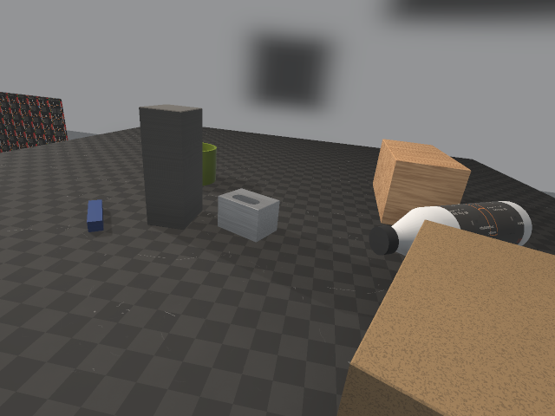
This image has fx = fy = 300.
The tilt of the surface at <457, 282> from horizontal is 0 degrees.
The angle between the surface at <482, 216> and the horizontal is 33 degrees.
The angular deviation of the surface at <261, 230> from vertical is 0 degrees.
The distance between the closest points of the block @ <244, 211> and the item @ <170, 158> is 3.4 cm.
